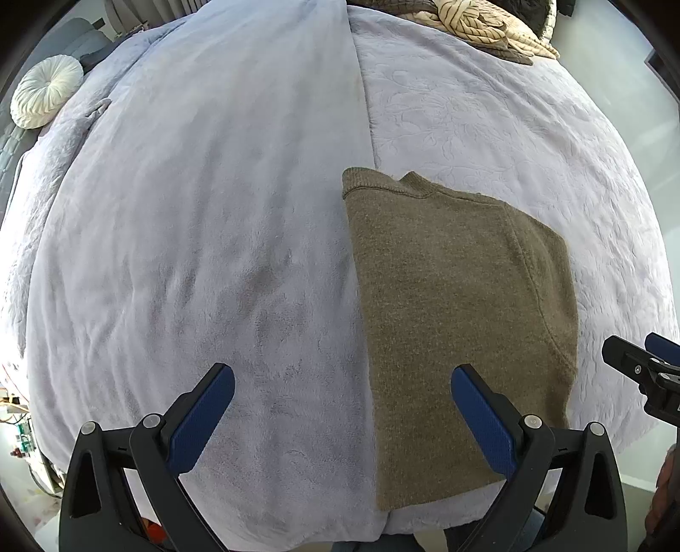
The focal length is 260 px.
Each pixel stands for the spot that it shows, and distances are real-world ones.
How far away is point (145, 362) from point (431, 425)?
0.282m

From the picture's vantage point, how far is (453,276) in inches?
8.47

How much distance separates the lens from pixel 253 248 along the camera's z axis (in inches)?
9.79

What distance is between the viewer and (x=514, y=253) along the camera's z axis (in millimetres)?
227

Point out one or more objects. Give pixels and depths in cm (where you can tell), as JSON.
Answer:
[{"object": "round white cushion", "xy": [44, 96]}, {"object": "smoother bluish duvet", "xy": [191, 212], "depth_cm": 25.2}]

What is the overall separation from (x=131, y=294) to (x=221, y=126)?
0.240 metres

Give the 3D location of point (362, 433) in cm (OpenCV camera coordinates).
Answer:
(1.9, 12.4, 20.0)

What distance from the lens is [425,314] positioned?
0.669ft

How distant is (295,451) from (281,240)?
0.200 meters

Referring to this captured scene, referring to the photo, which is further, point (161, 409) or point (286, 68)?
point (286, 68)

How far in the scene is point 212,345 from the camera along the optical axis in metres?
0.223

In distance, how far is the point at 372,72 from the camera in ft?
0.972

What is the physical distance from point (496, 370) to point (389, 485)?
5.27 inches

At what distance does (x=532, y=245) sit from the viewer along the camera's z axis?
0.228 meters

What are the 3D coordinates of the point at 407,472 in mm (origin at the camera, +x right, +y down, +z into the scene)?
(54, 146, 166)

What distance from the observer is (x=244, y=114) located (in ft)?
0.899
